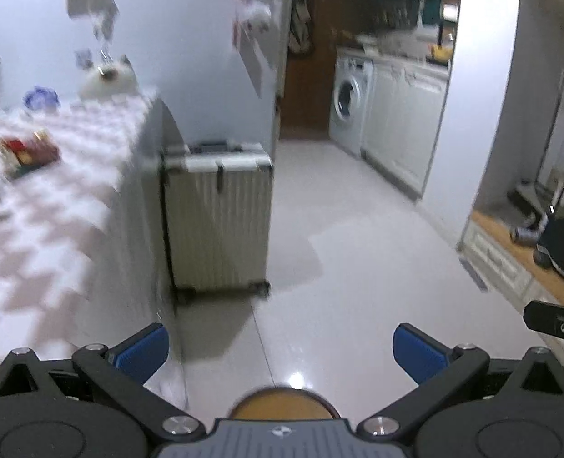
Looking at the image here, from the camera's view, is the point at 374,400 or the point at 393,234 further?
the point at 393,234

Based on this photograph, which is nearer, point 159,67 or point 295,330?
point 159,67

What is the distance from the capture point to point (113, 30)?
85.9 centimetres

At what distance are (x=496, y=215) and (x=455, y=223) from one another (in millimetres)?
252

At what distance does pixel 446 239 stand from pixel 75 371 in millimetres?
1942

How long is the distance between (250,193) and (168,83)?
47.0 cm

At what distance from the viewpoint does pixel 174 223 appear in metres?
1.033

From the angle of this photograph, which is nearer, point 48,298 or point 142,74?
point 48,298

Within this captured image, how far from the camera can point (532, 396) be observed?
2.19 inches

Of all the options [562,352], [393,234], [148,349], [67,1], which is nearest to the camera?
[148,349]

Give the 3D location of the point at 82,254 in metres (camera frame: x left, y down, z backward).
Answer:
(0.142, 0.016, -0.212)

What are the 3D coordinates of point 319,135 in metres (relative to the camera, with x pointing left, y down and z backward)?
(-0.368, -0.907, -3.207)

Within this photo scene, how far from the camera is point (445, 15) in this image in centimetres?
158.0

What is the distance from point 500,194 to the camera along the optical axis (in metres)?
1.550

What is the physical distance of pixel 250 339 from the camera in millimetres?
1094

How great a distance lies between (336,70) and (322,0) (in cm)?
74.7

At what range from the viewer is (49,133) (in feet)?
1.694

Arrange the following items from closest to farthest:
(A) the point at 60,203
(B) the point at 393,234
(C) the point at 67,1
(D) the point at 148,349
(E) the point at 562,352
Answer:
(D) the point at 148,349 < (A) the point at 60,203 < (C) the point at 67,1 < (E) the point at 562,352 < (B) the point at 393,234

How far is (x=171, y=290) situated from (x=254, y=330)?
319 millimetres

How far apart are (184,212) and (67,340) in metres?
0.898

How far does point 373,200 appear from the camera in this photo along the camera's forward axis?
6.875 feet

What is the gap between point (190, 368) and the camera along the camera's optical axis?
0.963m

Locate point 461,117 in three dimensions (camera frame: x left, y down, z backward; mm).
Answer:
(-949, -601, -1552)
